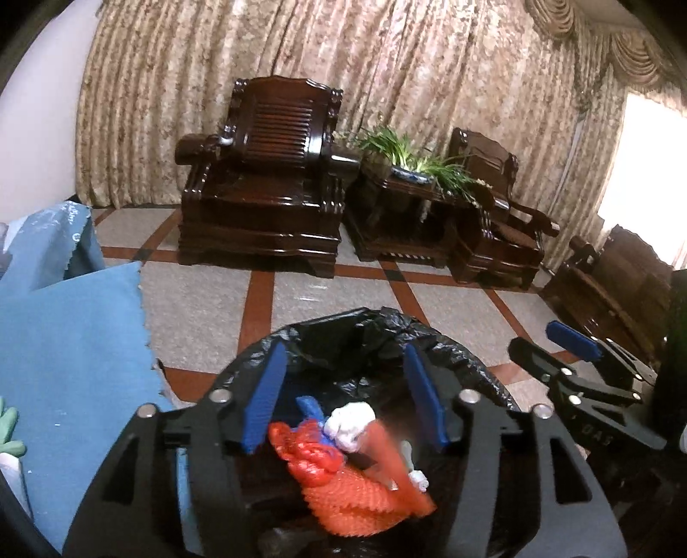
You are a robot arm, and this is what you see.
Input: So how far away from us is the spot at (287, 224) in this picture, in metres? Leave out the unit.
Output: 1.136
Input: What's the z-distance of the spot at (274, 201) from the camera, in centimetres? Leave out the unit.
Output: 107.6
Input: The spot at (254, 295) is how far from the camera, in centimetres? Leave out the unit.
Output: 108.5
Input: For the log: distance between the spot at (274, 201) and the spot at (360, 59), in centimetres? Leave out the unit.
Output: 127.3
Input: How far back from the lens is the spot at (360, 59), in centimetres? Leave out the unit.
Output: 133.2
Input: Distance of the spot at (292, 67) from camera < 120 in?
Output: Yes.
